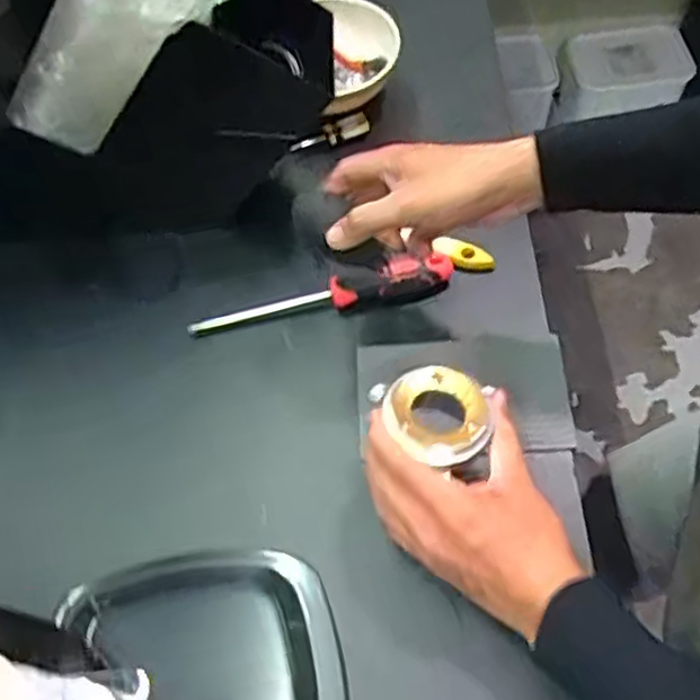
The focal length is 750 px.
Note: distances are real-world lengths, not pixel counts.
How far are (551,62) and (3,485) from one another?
1.709m

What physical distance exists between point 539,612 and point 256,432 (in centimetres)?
29.8

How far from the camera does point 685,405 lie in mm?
1611

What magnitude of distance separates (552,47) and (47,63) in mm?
1608

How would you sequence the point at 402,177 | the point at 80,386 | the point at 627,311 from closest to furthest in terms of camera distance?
1. the point at 402,177
2. the point at 80,386
3. the point at 627,311

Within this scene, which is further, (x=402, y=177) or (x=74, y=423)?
(x=74, y=423)

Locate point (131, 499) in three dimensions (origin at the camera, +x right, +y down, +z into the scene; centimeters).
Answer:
(-18.6, 12.8, 65.2)

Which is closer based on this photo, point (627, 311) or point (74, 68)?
point (74, 68)

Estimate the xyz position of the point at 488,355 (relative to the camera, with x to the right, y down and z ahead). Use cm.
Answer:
(11.5, 0.5, 62.0)

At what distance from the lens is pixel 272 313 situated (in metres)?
0.639

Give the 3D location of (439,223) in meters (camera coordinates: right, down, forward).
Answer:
(0.061, -0.086, 0.510)

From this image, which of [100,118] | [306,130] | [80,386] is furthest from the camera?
[306,130]

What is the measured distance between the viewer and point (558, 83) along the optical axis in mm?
1959

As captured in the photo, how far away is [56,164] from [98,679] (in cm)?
40.4

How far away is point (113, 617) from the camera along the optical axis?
52.9 cm

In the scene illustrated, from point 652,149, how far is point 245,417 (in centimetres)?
38.4

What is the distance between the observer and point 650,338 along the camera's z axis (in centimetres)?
167.3

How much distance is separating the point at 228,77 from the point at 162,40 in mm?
76

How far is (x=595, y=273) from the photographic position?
175.4 cm

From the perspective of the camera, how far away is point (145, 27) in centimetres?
47.2

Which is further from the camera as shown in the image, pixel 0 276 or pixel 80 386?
pixel 0 276

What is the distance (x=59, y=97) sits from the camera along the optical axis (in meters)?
0.548

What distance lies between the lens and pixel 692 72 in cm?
180.7
